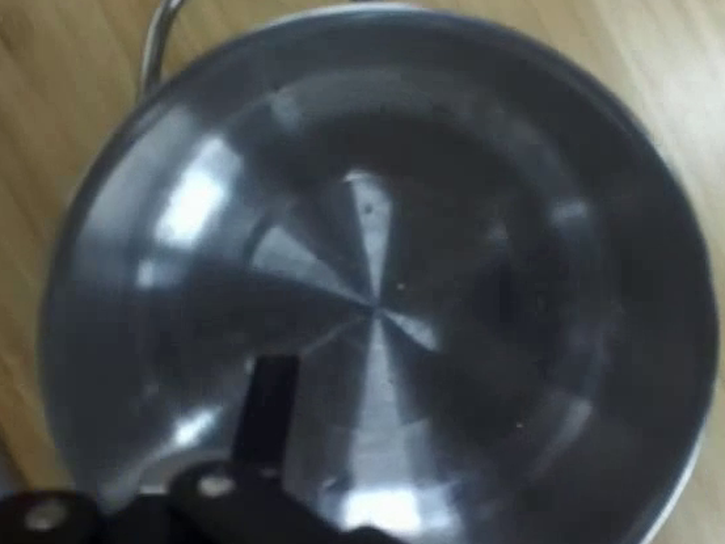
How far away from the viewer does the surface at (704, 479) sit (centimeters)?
23.0cm
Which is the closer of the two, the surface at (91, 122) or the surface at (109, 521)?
The surface at (109, 521)
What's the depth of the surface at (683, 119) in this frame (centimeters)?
22.0cm
